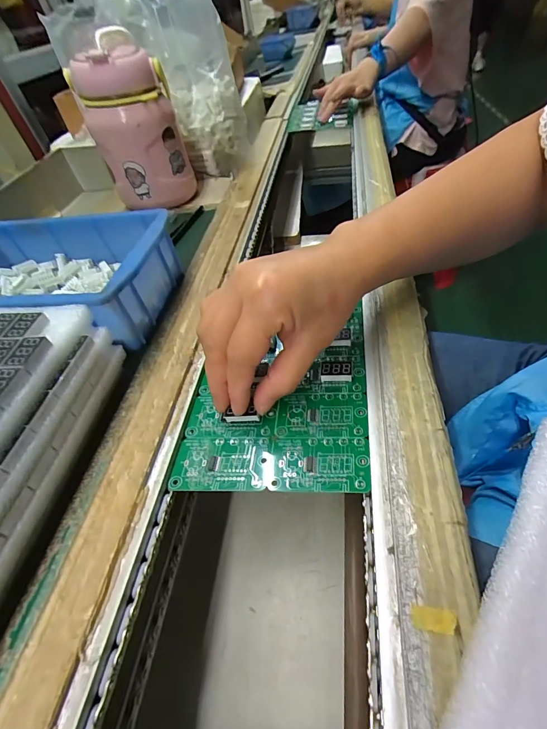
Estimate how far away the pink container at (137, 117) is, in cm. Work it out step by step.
Opposite edges: (97, 29), (174, 208)
True size ≈ 23.3 cm
Apparent size = sqrt((174 - 97)^2 + (208 - 29)^2) = 195 px
Focal length ≈ 350 px
Depth = focal length * true size / apparent size = 350 * 23.3 / 195 = 41.8 cm
